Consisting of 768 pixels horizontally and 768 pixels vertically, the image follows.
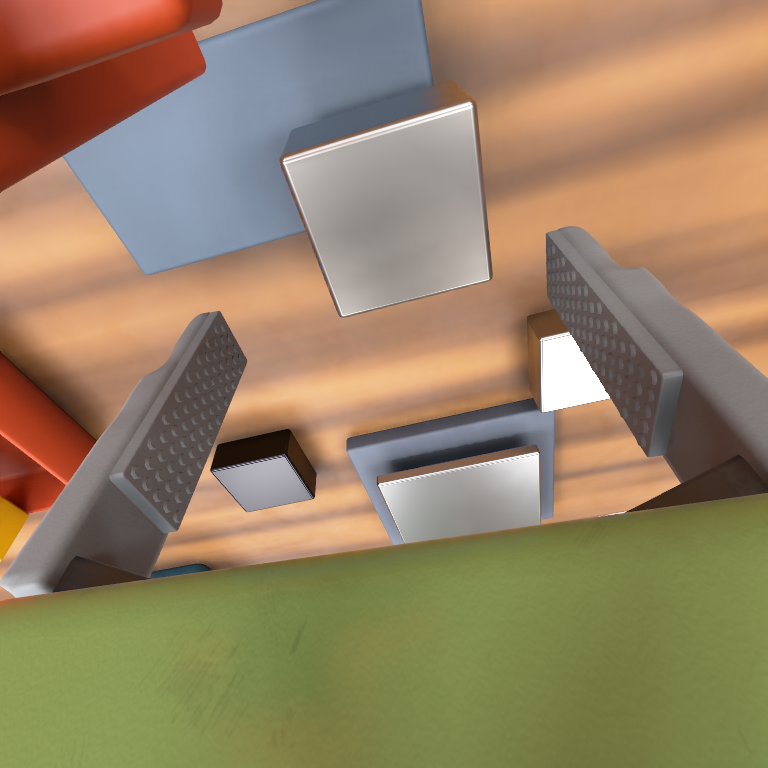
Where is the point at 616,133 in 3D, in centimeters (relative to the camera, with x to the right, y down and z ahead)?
(9.2, -9.9, 17.3)

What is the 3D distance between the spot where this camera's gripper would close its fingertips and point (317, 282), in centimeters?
7.5

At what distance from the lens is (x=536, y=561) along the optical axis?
0.043m

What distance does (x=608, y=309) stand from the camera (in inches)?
3.68

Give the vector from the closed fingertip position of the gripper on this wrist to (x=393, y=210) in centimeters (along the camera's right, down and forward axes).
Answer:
(0.3, -2.0, -2.6)

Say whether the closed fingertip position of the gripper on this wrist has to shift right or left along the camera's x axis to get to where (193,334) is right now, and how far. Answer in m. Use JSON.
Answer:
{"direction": "left", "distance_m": 0.057}

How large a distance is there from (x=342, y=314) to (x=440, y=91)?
6.6cm

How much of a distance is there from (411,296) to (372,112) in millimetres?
51

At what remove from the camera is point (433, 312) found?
0.223m

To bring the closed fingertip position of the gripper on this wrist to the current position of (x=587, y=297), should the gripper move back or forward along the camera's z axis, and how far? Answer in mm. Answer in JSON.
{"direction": "back", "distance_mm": 39}

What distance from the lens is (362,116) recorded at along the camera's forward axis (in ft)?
0.384

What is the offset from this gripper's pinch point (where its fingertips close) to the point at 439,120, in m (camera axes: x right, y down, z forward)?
(0.014, -0.036, -0.040)

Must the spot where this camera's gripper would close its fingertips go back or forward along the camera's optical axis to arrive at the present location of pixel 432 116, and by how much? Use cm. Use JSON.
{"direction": "back", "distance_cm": 4.0}

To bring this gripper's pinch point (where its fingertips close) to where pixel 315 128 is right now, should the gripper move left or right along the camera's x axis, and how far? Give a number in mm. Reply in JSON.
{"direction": "left", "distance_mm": 18}

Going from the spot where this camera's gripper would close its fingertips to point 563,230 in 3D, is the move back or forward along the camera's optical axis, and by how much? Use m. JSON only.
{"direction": "back", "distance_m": 0.018}

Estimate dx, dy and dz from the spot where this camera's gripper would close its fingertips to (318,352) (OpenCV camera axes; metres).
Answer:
(-0.035, 0.009, 0.092)

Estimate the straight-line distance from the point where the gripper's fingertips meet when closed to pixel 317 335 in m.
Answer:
0.091

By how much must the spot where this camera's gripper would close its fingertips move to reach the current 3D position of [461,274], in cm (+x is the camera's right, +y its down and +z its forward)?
(2.4, -0.7, -1.2)

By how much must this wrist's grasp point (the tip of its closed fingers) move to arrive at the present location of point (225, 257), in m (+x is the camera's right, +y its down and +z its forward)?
(-0.071, -0.031, 0.053)

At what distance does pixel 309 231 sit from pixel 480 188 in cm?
4.7
